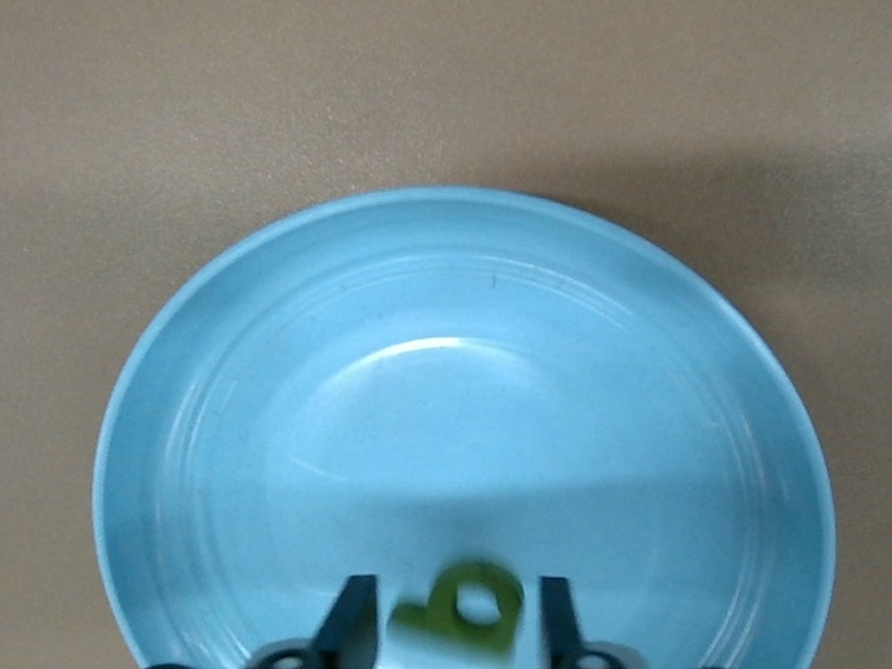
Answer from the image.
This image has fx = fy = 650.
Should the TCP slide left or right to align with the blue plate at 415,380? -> left
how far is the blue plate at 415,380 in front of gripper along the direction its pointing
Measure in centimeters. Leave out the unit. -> 2.2
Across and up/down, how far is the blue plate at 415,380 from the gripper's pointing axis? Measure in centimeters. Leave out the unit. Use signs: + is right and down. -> -1.2, -6.4
